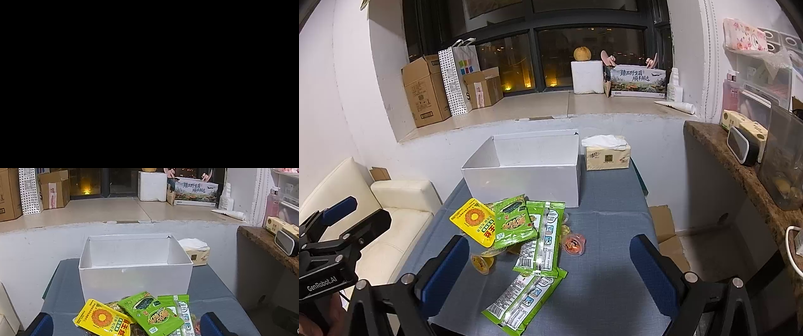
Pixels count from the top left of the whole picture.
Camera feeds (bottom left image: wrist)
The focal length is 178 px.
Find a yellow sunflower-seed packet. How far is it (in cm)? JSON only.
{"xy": [103, 325], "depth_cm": 37.7}
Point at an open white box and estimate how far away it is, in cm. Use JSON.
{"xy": [134, 276], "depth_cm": 43.1}
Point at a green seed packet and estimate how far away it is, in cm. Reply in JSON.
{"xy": [151, 316], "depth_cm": 36.1}
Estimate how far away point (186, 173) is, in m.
1.145
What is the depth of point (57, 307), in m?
0.456
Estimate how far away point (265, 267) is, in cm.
95.0
